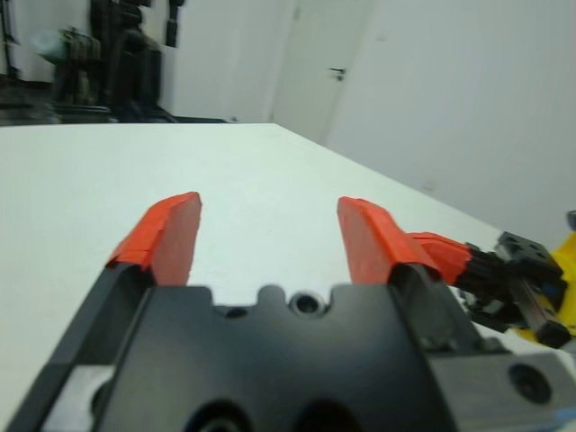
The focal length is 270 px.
Can you tell me whether the spot at pixel (83, 17) or the spot at pixel (454, 128) is closer to the camera? -> the spot at pixel (454, 128)
What's the z-distance of the spot at pixel (265, 48) from the camera? -> ~252 centimetres
Relative to the camera, is the spot at pixel (334, 69) farther off than the spot at pixel (520, 94)? -> yes
How far apart, point to point, are the spot at pixel (282, 60) and the spot at pixel (210, 72)? -> ~77 centimetres
I'm wondering how far the spot at pixel (454, 128) is from the spot at pixel (265, 48). -> ~179 centimetres
Distance of the spot at pixel (334, 69) relative to the spot at pixel (520, 94)? -> ~134 centimetres
Checking: how far is the spot at pixel (210, 72) from my camera right now? -> ~238 centimetres
